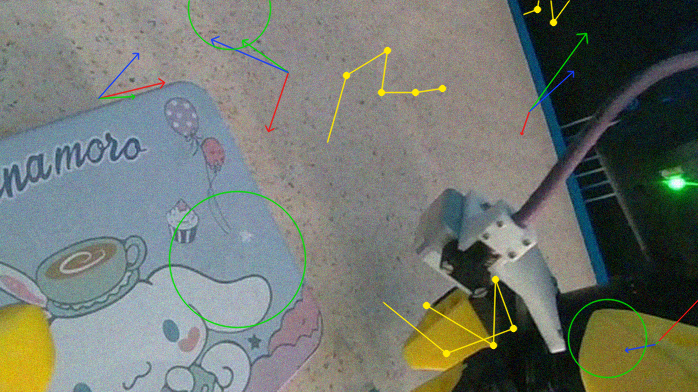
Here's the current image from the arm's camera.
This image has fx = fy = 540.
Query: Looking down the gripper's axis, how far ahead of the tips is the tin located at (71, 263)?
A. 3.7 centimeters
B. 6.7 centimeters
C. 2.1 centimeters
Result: B
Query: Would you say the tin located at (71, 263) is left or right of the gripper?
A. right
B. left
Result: B
